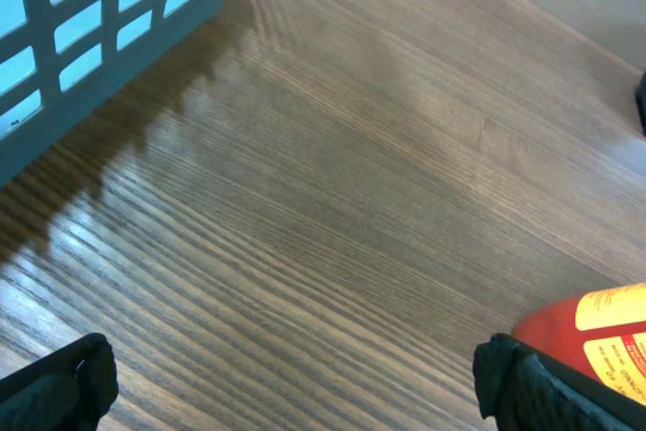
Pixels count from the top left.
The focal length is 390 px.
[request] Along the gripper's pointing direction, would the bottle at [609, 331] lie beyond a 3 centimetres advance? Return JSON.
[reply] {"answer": true}
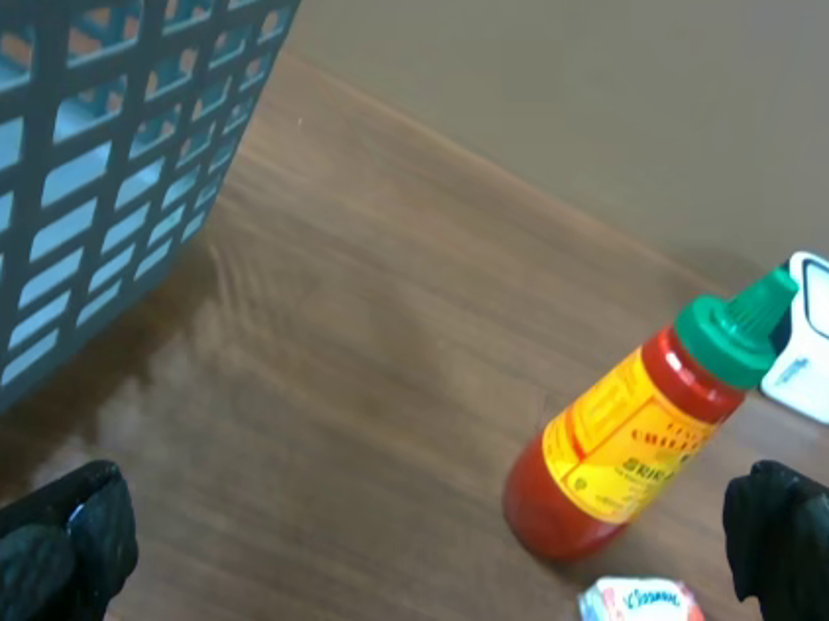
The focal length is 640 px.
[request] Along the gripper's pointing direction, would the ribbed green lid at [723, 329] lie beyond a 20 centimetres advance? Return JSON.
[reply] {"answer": false}
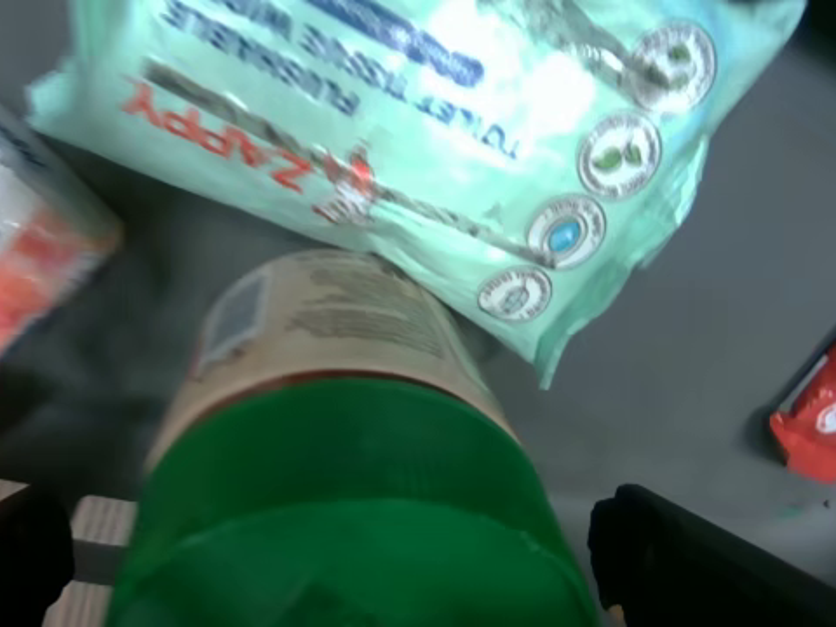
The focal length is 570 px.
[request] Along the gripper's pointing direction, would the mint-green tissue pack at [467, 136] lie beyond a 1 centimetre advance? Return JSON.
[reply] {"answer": true}
